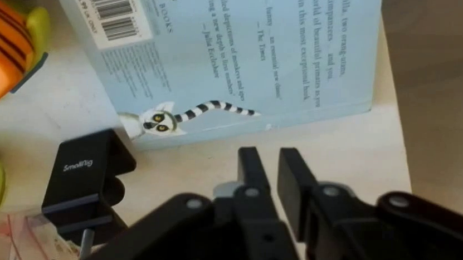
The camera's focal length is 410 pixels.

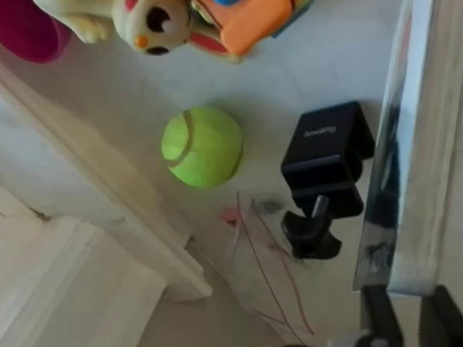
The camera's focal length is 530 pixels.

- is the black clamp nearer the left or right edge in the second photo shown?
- Right.
